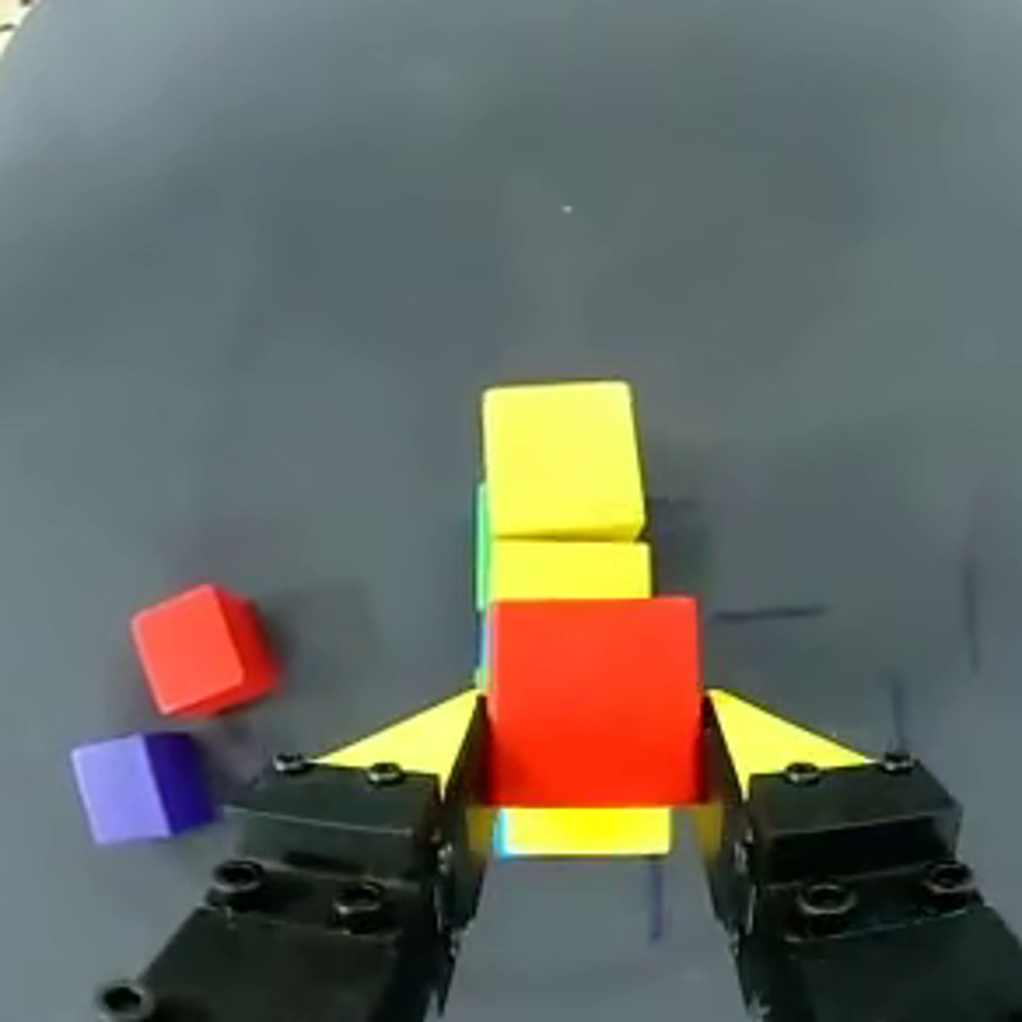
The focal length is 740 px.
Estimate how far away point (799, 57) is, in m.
0.321
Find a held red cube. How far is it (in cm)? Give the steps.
Position in the image: (593, 698)
Edges: (484, 701), (701, 701)
Apparent size = 701 - 484 = 217 px
Actual size ≈ 3.1 cm
Distance = focal length · actual size / apparent size = 740 · 3.1 / 217 = 10.6 cm
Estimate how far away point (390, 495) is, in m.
0.227
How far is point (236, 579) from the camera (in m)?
0.211
